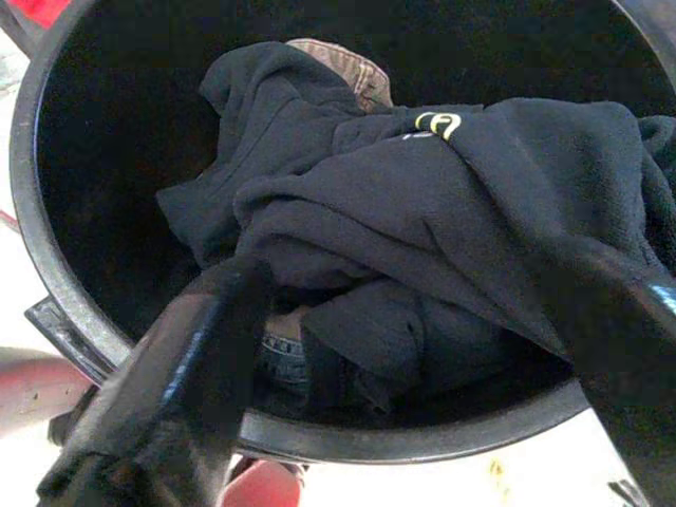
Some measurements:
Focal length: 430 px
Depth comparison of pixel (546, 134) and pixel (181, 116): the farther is pixel (181, 116).
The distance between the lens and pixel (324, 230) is 15.1 cm.
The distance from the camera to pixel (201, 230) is 19.6 cm.
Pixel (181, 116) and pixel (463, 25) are 20.1 cm apart.
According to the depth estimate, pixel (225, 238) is 20.0 cm from the camera.
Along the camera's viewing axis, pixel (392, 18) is 30.6 cm out.
